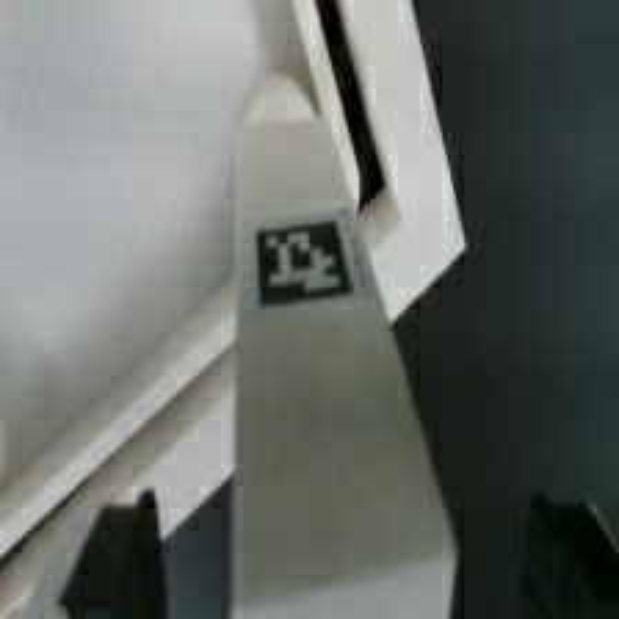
1. What's the camera depth reading for the panel seen at <111, 222>? Report lengths in mm. A rough figure will do.
About 188 millimetres
2. distance camera the spot at <6, 407>
Report lengths in mm. A rough figure will do.
About 201 millimetres
3. what is distance of the leg seen at <319, 388> to the camera
Report lengths in mm. A rough figure will do.
About 78 millimetres
4. From the camera, how far is the spot at <291, 216>? Report lengths in mm. A rough figure will do.
About 111 millimetres
